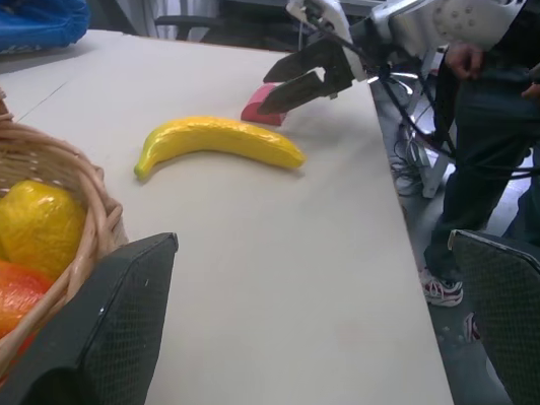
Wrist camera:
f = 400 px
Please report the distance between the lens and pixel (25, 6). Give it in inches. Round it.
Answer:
About 24 in.
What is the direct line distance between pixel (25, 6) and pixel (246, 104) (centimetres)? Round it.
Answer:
About 41 cm.
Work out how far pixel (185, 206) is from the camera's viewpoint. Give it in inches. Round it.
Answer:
About 13 in.
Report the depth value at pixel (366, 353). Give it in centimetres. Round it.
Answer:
About 24 cm.
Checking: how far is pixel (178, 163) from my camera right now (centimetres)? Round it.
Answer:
About 38 cm.
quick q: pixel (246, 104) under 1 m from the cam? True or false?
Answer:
True.
